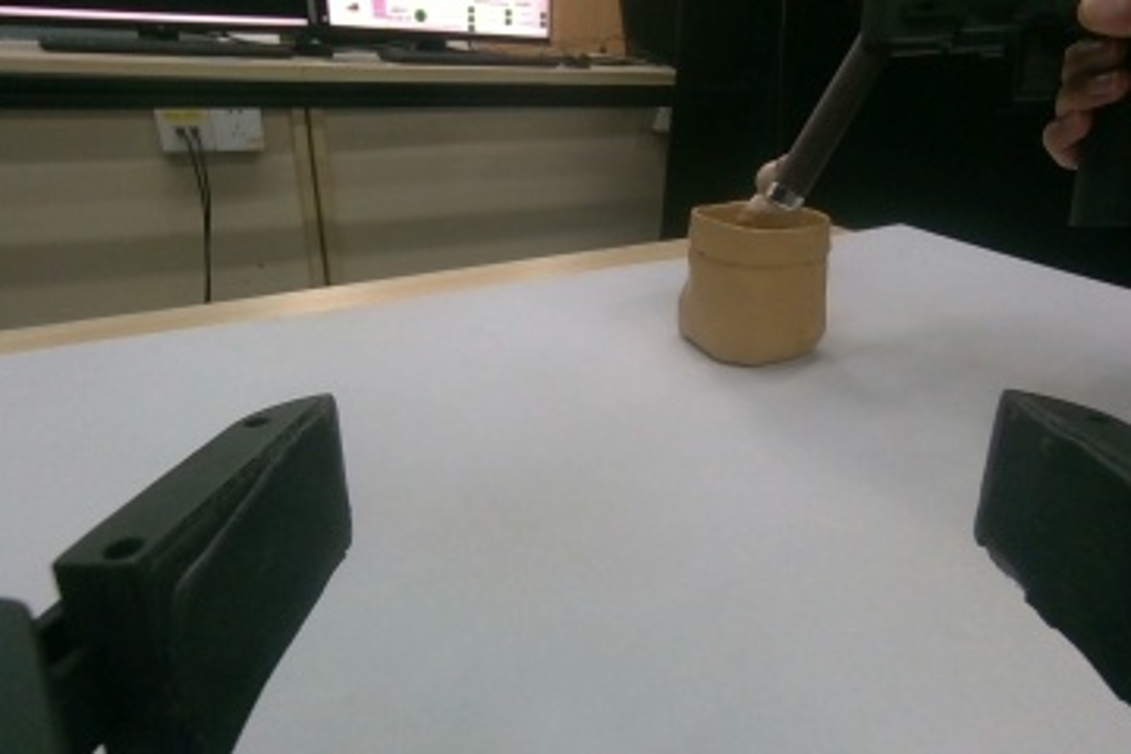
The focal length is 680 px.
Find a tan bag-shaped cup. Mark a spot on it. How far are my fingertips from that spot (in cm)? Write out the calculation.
Where the fingertips would meet: at (652, 423), depth ≈ 11.4 cm
Tan bag-shaped cup: at (752, 293), depth ≈ 35.7 cm
Ahead = object depth - fingertip depth = 35.7 - 11.4 = 24.3 cm
Right of the fingertips ≈ 7.3 cm
Down from the fingertips ≈ -5.2 cm
Distance = sqrt(ahead^2 + right^2 + down^2) = sqrt(24.3^2 + 7.3^2 + (-5.2)^2) = 25.9 cm
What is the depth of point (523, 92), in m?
1.456
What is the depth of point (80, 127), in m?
1.133
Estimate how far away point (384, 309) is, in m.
0.416
